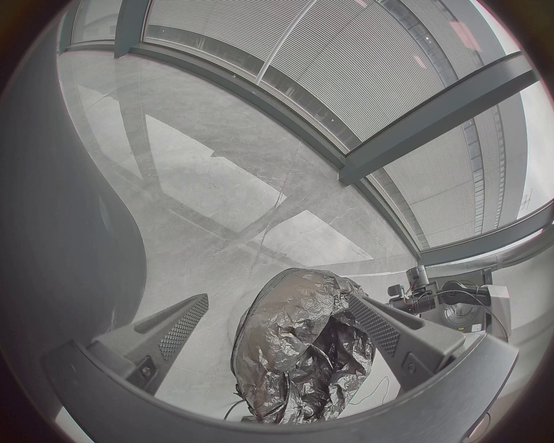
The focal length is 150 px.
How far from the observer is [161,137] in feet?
1.10

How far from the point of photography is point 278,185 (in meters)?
0.51

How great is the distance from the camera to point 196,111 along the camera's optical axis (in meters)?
0.42

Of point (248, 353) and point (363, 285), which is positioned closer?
point (248, 353)

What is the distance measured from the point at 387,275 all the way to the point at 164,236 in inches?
41.83

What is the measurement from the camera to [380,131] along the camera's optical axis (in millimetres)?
567

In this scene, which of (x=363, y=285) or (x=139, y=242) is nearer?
(x=139, y=242)

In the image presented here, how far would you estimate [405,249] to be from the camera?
1.04 meters

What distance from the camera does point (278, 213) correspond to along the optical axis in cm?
47.1

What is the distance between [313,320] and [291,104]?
81.9cm

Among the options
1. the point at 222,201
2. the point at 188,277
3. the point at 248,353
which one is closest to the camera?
the point at 248,353

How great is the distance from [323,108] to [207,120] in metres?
0.52

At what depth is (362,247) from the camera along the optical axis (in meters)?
0.66

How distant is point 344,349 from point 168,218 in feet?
1.50

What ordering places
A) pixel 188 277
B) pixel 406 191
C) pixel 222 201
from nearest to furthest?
1. pixel 188 277
2. pixel 222 201
3. pixel 406 191

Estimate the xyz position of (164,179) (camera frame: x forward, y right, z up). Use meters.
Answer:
(0.322, -0.288, 0.110)

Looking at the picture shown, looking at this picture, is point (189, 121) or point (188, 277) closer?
point (188, 277)

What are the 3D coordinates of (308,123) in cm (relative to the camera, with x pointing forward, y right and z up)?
(65.8, 15.6, 49.8)

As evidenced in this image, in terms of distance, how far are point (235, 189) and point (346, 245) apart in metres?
0.50

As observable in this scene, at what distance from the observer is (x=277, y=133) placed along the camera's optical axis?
0.59m

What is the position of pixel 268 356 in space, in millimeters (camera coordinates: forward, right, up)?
(121, -9, -137)

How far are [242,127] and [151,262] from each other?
52.8 cm

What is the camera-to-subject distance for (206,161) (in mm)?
393
